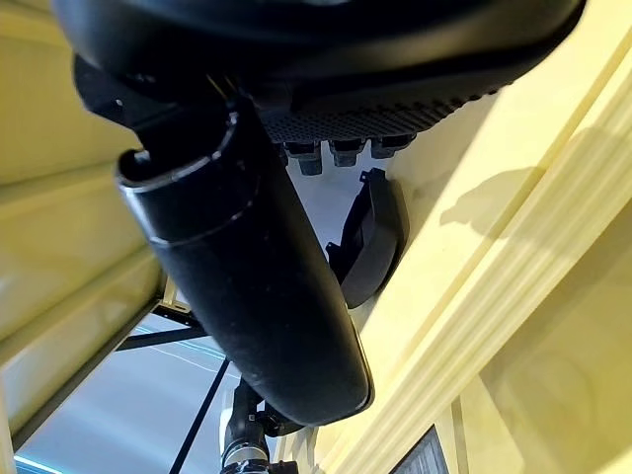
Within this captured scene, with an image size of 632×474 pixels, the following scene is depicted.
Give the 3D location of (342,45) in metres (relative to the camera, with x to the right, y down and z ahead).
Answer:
(0.004, -0.028, 0.042)

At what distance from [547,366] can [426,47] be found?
0.748 feet

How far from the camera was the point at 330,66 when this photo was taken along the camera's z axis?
0.149 ft

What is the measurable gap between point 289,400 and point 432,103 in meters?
0.08

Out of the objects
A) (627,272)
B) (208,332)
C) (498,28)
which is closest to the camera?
(498,28)

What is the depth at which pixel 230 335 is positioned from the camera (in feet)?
0.21

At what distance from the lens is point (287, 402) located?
0.253 feet

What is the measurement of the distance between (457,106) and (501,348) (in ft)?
0.61

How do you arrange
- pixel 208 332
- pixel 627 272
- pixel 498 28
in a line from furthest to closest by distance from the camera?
pixel 627 272 > pixel 208 332 > pixel 498 28

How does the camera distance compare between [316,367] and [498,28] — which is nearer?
[498,28]

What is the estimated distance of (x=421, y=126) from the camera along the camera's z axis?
0.07 meters

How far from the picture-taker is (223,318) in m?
0.06

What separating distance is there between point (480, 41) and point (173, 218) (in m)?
0.05

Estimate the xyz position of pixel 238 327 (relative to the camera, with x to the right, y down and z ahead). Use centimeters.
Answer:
(-1.6, 1.7, 6.2)

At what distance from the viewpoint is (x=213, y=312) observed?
2.37 inches

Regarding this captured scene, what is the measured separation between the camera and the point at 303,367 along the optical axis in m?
0.07

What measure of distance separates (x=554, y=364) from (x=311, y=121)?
22.5 cm

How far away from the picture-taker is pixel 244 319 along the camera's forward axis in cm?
6.1

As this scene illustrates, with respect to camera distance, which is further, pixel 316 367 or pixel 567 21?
pixel 316 367

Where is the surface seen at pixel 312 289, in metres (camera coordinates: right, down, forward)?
(-0.001, 0.009, 0.063)

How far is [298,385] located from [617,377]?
226 millimetres

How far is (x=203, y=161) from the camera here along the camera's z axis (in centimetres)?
4.6
